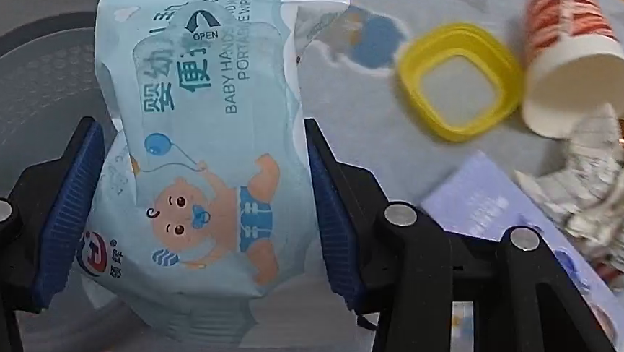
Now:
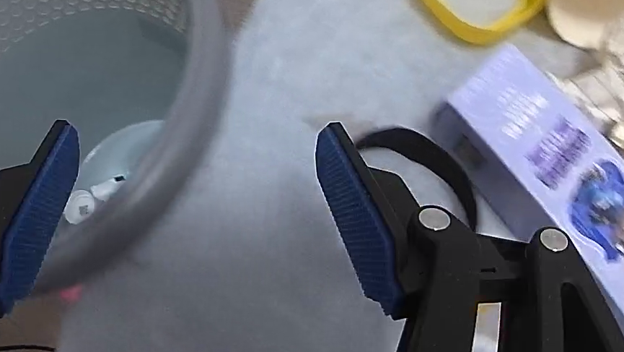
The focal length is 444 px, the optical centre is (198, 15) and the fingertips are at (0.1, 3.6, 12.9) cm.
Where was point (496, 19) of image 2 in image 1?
[475, 117]
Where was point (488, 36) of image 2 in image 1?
[464, 136]
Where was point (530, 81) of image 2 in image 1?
[496, 185]
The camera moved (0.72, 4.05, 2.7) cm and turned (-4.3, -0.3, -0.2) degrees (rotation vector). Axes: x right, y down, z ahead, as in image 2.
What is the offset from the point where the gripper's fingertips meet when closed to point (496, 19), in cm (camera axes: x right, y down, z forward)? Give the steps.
Same point in image 1: (475, 117)
Lens distortion: too large to triangulate
Depth ≈ 19.2 cm
Right of the camera ≈ 15.5 cm
Down from the camera ≈ 0.2 cm
From the fingertips = (right, down, depth) − fingertips = (15.5, 0.2, 19.2) − (0.1, 3.6, 12.9) = (15.4, -3.4, 6.3) cm
Between the fingers? no
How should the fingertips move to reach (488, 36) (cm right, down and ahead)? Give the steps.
Same point in image 1: (464, 136)
Lens distortion: too large to triangulate
Depth ≈ 18.1 cm
Right of the camera ≈ 14.0 cm
Down from the camera ≈ 1.0 cm
From the fingertips = (right, down, depth) − fingertips = (14.0, 1.0, 18.1) − (0.1, 3.6, 12.9) = (13.9, -2.6, 5.2) cm
Between the fingers? no
